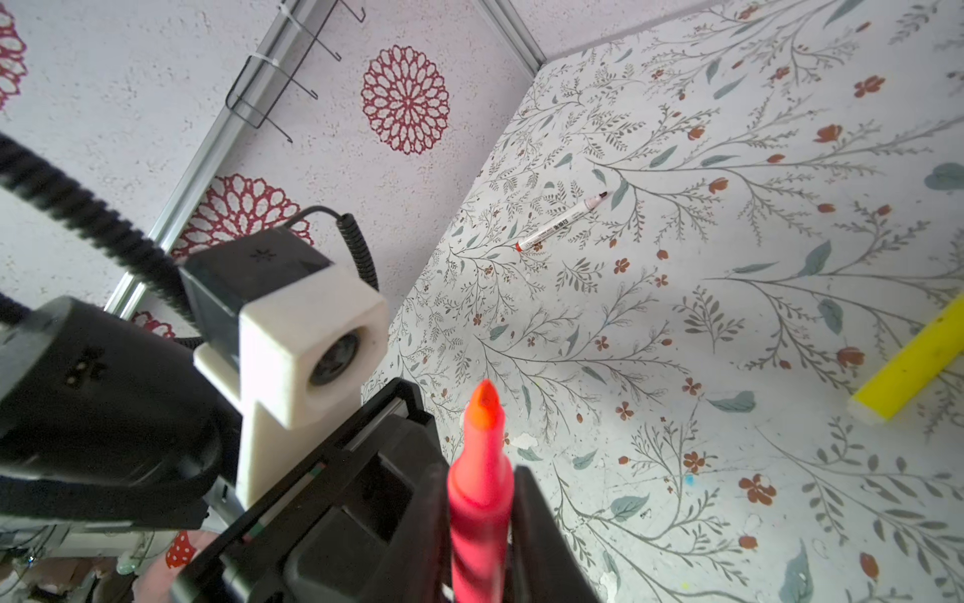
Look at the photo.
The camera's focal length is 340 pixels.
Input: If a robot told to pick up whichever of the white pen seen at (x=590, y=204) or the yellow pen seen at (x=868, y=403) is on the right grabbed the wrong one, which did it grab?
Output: the white pen
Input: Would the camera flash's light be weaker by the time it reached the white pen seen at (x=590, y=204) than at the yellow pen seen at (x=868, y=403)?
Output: yes
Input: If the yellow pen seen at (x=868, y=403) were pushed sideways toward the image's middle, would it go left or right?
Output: left
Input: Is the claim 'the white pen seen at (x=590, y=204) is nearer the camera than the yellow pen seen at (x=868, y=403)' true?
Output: no
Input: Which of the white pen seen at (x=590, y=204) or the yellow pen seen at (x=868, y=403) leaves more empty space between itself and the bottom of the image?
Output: the white pen
